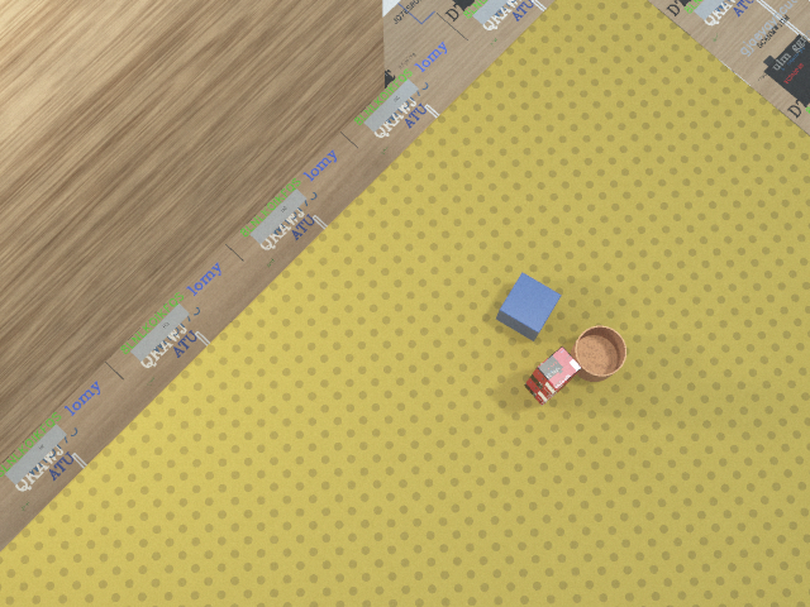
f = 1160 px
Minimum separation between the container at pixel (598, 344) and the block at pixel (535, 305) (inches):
1.3
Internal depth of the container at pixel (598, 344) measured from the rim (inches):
1.4
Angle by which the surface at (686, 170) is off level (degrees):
0
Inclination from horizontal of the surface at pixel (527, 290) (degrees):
0
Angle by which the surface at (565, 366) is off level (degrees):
0
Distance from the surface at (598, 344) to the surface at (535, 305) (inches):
3.0
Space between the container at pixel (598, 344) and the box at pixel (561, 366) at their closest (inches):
0.6
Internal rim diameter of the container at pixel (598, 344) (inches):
1.7
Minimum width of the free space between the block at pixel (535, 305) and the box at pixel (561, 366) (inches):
1.0
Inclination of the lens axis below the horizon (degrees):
77
